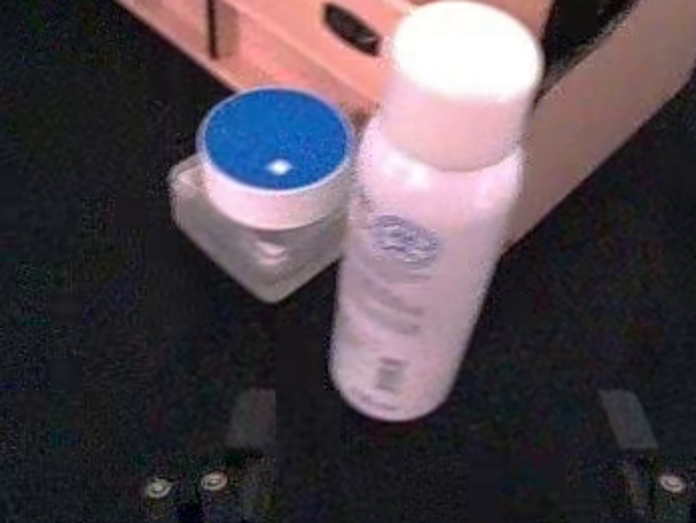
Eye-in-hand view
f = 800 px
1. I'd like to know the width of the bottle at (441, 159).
4.0 cm
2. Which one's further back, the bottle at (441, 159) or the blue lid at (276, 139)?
The blue lid
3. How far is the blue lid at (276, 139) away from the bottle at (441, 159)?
10.5 cm
